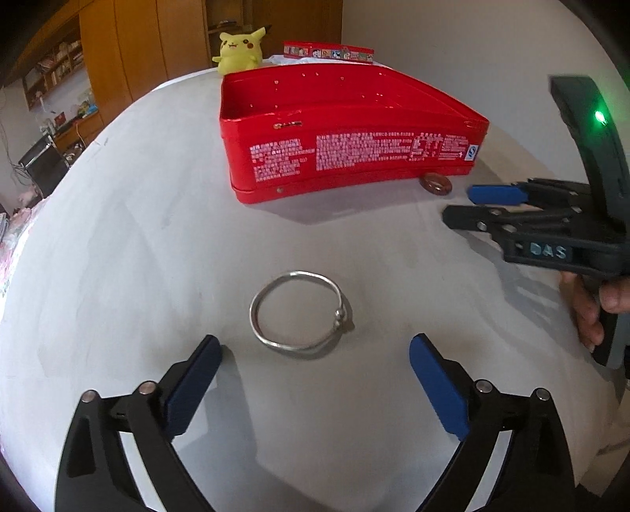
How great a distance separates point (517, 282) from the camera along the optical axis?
13.2 cm

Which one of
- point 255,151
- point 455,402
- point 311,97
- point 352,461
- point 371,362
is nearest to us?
point 455,402

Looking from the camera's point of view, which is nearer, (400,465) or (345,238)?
(400,465)

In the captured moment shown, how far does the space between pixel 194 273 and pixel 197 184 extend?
9.6 cm

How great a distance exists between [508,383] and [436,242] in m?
0.105

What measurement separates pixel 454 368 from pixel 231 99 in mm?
363

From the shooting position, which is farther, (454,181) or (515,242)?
(454,181)

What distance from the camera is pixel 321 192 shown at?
0.176 metres

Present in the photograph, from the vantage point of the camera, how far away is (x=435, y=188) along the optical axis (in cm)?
17.8

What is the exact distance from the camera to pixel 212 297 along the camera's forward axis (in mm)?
125

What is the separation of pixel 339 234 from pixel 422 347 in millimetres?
87

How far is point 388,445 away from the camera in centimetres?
8.3

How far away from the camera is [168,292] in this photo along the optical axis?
4.93 inches

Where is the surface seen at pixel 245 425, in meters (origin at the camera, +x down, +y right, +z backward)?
(0.070, -0.031, -0.088)

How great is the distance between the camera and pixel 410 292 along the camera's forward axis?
129 millimetres

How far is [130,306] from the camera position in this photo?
118 mm

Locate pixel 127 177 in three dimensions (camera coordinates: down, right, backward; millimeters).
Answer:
(-106, -217, -203)

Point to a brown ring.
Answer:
(436,184)
